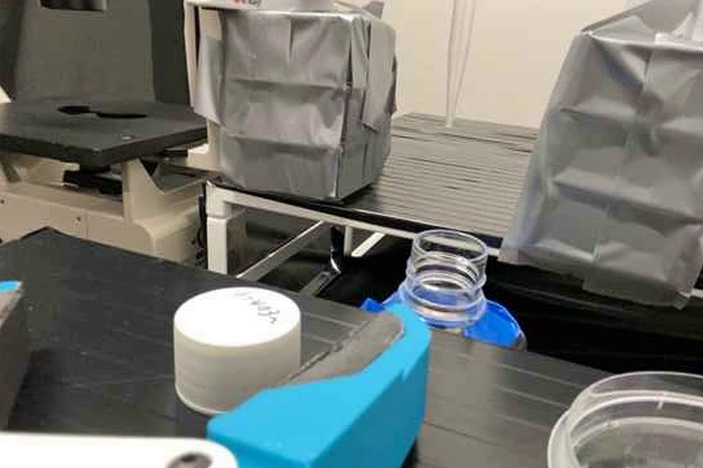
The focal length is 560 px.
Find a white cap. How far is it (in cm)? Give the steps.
Location: (234, 336)
Opposite edges: (175, 351), (300, 351)
Size in the image = 300 - 175 = 125 px
Real size ≈ 3.8 cm
Distance from the camera = focal length * real size / size in the image = 560 * 3.8 / 125 = 17.0 cm
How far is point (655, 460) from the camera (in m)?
0.17
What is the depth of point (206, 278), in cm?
25.9
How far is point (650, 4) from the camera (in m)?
0.30
